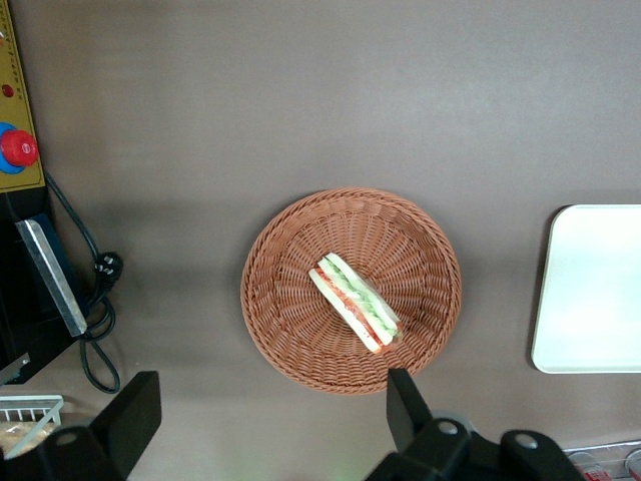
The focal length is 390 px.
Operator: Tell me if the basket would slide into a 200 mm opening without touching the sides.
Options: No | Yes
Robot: No
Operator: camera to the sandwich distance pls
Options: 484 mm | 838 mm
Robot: 484 mm
